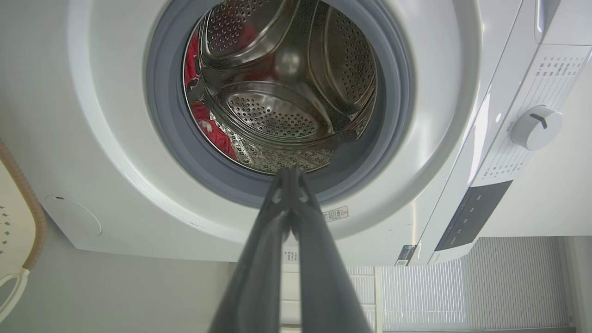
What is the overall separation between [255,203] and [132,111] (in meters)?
0.23

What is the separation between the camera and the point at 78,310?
19.69 inches

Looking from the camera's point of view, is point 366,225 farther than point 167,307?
No

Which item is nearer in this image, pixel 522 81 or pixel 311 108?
pixel 522 81

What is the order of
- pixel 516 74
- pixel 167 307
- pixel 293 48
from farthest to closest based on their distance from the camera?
pixel 167 307, pixel 293 48, pixel 516 74

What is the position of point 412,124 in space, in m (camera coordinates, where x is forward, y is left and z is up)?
(0.303, -0.158, 0.049)

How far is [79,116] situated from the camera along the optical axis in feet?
0.97

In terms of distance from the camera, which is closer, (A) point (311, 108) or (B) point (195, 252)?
(B) point (195, 252)

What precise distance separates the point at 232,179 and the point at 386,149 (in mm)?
255

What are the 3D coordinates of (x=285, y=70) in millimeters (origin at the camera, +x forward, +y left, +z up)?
(646, 26, 255)

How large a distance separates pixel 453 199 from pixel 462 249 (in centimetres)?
16.4

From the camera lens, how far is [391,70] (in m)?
0.26

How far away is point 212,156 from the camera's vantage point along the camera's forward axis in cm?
40.5

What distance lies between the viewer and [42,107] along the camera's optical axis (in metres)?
0.29

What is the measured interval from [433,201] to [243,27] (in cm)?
59.7

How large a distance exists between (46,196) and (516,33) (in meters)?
0.73

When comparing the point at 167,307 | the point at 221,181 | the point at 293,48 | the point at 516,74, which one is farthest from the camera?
the point at 167,307

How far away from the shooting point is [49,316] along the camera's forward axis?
43.3cm

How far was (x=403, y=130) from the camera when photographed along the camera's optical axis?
309 millimetres

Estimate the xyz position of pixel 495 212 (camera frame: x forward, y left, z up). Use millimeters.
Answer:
(417, -381, -97)

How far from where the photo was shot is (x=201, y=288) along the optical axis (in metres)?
1.14

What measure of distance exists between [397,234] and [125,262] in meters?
0.74

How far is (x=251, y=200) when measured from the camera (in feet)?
1.27
